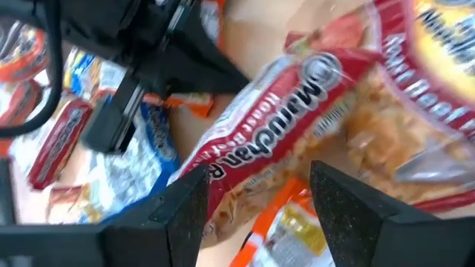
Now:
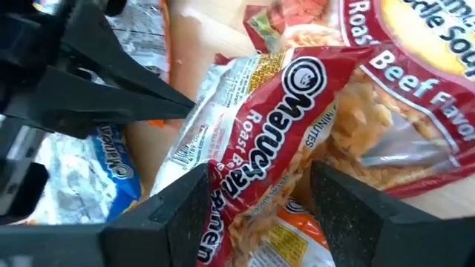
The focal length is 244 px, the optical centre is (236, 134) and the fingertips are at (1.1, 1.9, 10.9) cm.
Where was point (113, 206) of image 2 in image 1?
[157, 181]
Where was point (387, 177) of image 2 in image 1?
[418, 192]
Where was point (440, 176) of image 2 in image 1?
[469, 193]
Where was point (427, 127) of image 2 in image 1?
[459, 149]
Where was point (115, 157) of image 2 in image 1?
[162, 138]
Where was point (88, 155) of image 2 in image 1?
[140, 135]
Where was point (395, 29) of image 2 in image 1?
[427, 61]
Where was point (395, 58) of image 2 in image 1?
[429, 86]
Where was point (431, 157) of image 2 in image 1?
[461, 176]
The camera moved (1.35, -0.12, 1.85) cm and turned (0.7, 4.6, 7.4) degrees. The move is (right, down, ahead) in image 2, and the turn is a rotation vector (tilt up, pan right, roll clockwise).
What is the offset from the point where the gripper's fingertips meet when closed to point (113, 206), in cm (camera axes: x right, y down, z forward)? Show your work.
Same point in image 1: (157, 181)
Lens distortion: small
Corrected for the turn = (157, 181) rotated by (-0.7, -4.6, -7.4) degrees = (142, 197)
Shift in x = 142 − 113 = 29 px
Pixels from centre = 142 − 236 = -94 px
Depth = (focal length × move right − pixels from centre × move ahead) / shift = (244 × 1.35 − (-94) × 1.85) / 29 = (329.4 − (-173.9)) / 29 = 503.3 / 29 = 17.4 cm
Right of the camera = (x − centre x) × depth / focal length = (113 − 236) × 17.4 / 244 = -8.8 cm
Down from the camera = (y − centre y) × depth / focal length = (206 − 134) × 17.4 / 244 = 5.1 cm
From the fingertips = (right, down, depth) − fingertips = (-8.8, 5.1, 17.4) − (1.1, 1.9, 10.9) = (-9.9, 3.2, 6.5) cm
Between the fingers? no
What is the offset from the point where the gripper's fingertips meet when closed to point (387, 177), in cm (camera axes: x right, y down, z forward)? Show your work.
Same point in image 1: (418, 192)
Lens distortion: small
Corrected for the turn = (418, 192) rotated by (-0.7, -4.6, -7.4) degrees = (395, 170)
Shift in x = 395 − 387 = 8 px, too small to triangulate
Estimated depth ≈ 10.2 cm
Right of the camera = (x − centre x) × depth / focal length = (387 − 236) × 10.2 / 244 = 6.3 cm
Down from the camera = (y − centre y) × depth / focal length = (177 − 134) × 10.2 / 244 = 1.8 cm
From the fingertips = (right, down, depth) − fingertips = (6.3, 1.8, 10.2) − (1.1, 1.9, 10.9) = (5.2, -0.1, -0.7) cm
Between the fingers? no
